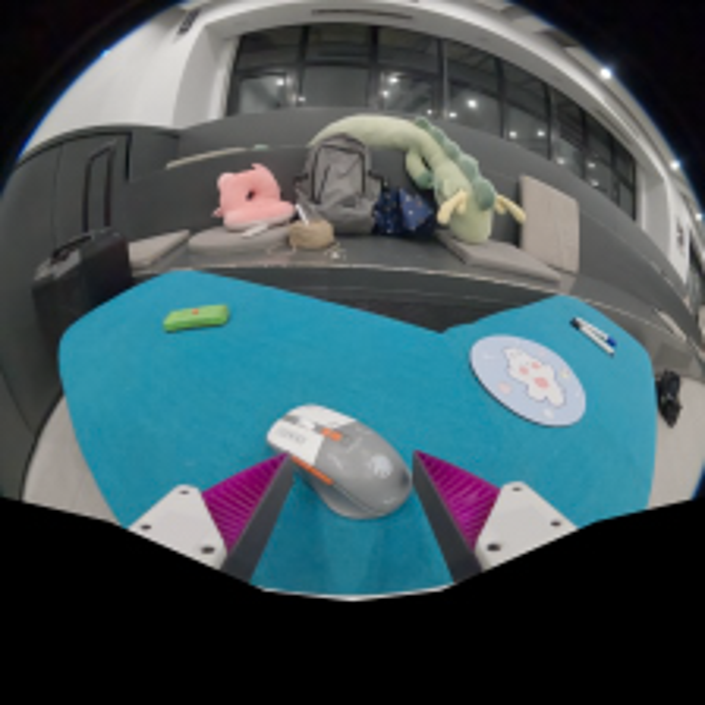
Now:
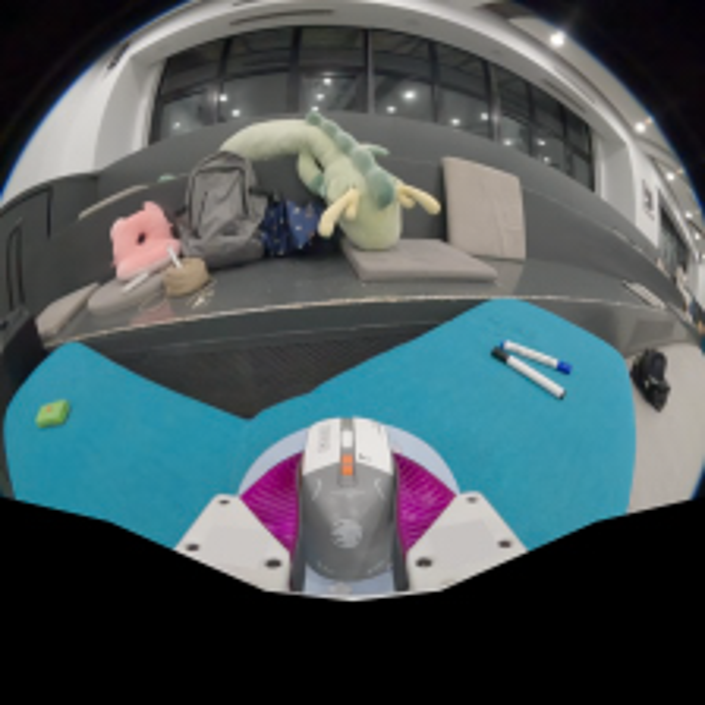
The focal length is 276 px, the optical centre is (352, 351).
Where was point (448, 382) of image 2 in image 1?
[551, 332]
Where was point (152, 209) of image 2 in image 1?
[262, 171]
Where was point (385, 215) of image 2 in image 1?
[483, 216]
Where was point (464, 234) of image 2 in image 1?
[533, 243]
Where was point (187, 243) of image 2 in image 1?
[306, 207]
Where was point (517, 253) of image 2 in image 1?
[572, 266]
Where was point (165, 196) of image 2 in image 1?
[274, 162]
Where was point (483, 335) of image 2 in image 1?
[561, 313]
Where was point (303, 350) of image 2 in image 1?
[426, 309]
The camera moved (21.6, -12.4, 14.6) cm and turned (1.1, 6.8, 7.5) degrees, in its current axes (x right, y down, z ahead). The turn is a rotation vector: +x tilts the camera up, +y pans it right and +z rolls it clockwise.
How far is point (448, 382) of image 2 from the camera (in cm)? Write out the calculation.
In image 1: (551, 332)
Lens distortion: too large to triangulate
Depth ~ 36.6 cm
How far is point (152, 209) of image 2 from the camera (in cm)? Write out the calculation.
In image 1: (262, 171)
Lens distortion: too large to triangulate
Depth ~ 76.8 cm
